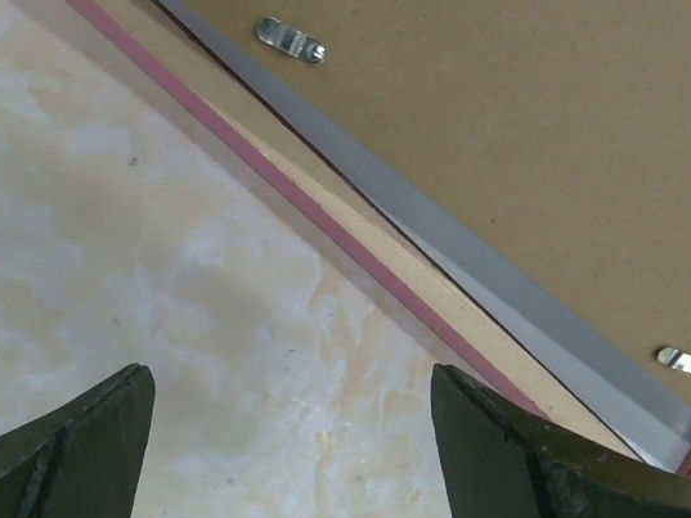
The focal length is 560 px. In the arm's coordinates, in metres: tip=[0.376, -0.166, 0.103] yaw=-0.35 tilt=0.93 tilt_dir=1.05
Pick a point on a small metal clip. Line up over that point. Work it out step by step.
Small metal clip: at (685, 363)
Where the gripper would land: (247, 363)
Offset right in the image ≈ 0.182 m
Offset up in the image ≈ -0.001 m
Image right, in the arm's axes = (cos(yaw), sin(yaw)) = (cos(-0.35), sin(-0.35)) = (0.939, -0.343)
Image up, in the arm's axes = (-sin(yaw), cos(yaw)) = (0.343, 0.939)
Move = offset right × image right + offset up × image up = 0.182 × (0.939, -0.343) + (-0.001) × (0.343, 0.939) = (0.171, -0.063) m
New position = tip + move = (0.376, -0.166) + (0.171, -0.063) = (0.547, -0.229) m
Length of the move = √(0.171² + (-0.063)²) = 0.182 m
Lined up before the move (within 0.02 m)? 0.182 ≥ 0.02, so no
